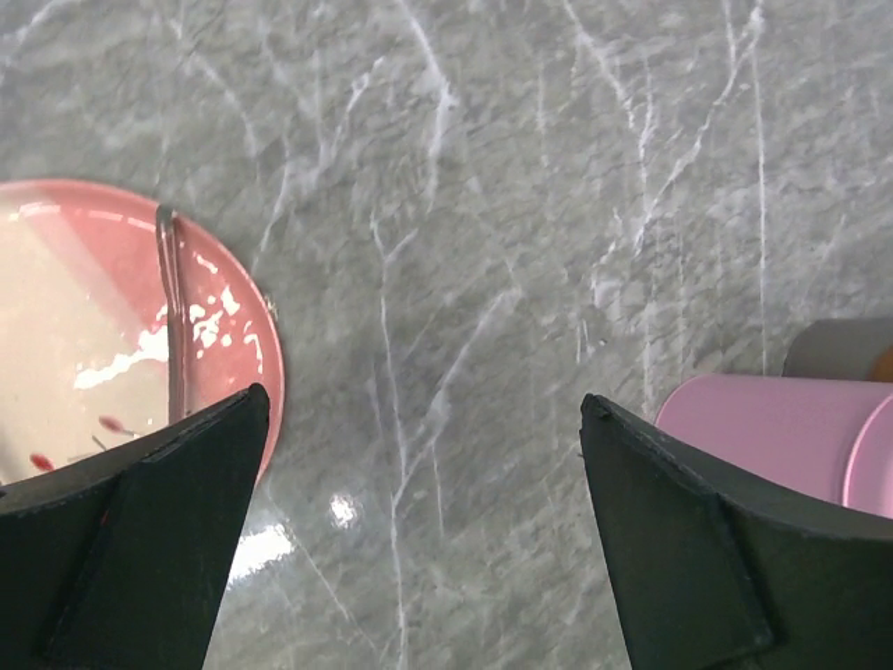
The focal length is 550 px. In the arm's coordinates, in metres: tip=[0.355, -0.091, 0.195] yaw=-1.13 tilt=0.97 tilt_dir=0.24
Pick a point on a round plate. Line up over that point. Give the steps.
Round plate: at (85, 306)
Going straight down, the gripper lands at: (351, 386)
Offset right in the image ≈ -0.139 m
Offset up in the image ≈ 0.041 m
Image right, in the arm's axes = (cos(yaw), sin(yaw)) = (cos(-1.13), sin(-1.13)) = (0.427, -0.904)
Image up, in the arm's axes = (-sin(yaw), cos(yaw)) = (0.904, 0.427)
Move = offset right * image right + offset up * image up = -0.139 * (0.427, -0.904) + 0.041 * (0.904, 0.427) = (-0.022, 0.143) m
Goal = tip + move = (0.355, -0.091) + (-0.022, 0.143) = (0.333, 0.052) m
Length of the move = sqrt((-0.022)^2 + 0.143^2) = 0.145 m
Already lined up (within 0.02 m)? 0.145 >= 0.02, so no
